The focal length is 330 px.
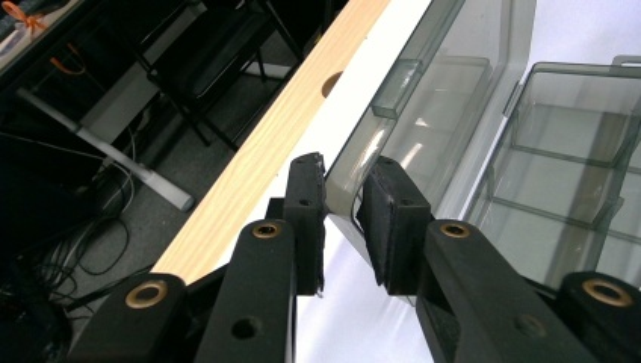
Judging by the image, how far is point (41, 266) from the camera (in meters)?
1.51

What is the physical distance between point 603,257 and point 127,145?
5.835 feet

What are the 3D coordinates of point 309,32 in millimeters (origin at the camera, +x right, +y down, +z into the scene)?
(-53, -714, 1570)

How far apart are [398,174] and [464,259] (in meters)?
0.04

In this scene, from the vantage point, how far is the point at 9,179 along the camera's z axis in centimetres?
124.7

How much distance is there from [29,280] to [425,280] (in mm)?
1849

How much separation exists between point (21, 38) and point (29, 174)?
73.4 centimetres

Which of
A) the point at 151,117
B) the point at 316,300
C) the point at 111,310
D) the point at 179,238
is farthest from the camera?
the point at 151,117

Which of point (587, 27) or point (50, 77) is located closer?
point (587, 27)

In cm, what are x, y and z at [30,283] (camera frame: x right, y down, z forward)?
(-120.6, 42.6, 135.8)

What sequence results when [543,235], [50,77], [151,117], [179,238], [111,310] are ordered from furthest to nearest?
[151,117] → [50,77] → [179,238] → [543,235] → [111,310]

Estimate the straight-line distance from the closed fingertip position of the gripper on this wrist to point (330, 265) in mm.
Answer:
169

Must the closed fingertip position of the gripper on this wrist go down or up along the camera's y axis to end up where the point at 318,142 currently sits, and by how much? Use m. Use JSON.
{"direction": "up", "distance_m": 0.042}

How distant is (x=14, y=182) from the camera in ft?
4.13

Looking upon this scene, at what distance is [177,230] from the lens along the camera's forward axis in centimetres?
130.5

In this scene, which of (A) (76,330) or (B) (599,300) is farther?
(A) (76,330)

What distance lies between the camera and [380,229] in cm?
8.8

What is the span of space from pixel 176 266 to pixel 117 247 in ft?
4.14

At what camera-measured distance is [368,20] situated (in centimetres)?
45.8

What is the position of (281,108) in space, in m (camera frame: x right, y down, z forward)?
(-0.050, -0.096, 0.432)

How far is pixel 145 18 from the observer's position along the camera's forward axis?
0.84 metres

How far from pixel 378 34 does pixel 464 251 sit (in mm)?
376

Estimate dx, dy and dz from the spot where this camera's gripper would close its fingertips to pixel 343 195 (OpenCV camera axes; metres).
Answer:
(-0.002, 0.003, -0.005)

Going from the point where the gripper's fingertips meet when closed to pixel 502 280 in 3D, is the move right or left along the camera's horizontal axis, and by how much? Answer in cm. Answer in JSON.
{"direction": "right", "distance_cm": 2.3}

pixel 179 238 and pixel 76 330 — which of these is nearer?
pixel 179 238

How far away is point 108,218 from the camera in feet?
4.97

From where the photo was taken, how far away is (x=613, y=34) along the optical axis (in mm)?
270
